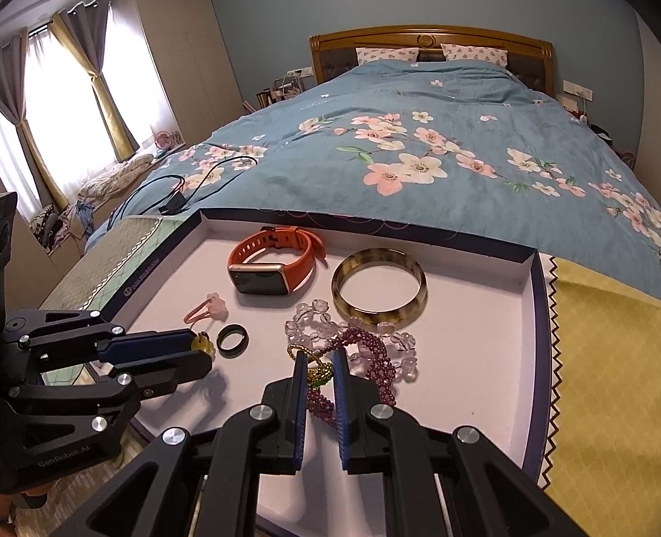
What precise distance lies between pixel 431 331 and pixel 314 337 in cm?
6.9

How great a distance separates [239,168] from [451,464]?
798 mm

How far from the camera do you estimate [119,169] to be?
1641 mm

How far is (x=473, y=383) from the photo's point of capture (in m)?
0.13

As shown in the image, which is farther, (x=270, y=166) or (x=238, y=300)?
(x=270, y=166)

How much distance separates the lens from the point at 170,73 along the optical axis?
1.64 meters

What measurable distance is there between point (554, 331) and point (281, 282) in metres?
0.18

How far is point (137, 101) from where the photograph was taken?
1.73m

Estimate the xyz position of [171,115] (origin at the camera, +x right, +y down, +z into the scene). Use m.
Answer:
(-1.314, -1.331, 1.841)

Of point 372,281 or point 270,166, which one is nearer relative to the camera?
point 372,281

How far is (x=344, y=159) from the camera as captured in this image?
1.501ft

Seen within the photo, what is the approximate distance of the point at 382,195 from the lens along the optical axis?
1.272ft

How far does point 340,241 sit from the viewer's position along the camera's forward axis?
21.0cm

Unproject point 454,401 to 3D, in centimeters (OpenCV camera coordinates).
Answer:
(6.4, 6.6, 12.1)

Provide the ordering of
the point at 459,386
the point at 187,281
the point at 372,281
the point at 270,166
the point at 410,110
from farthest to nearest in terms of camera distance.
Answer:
the point at 410,110
the point at 270,166
the point at 187,281
the point at 372,281
the point at 459,386

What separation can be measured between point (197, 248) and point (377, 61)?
1.86m

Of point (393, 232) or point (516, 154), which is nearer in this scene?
point (393, 232)

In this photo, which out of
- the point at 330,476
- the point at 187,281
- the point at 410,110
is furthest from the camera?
the point at 410,110

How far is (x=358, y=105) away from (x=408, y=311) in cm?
77.6

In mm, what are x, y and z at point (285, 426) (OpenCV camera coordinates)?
(-13, 47, 73)

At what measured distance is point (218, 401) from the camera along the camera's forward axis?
0.466 feet

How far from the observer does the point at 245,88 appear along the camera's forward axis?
2316mm

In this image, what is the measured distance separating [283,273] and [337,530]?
15.1 centimetres
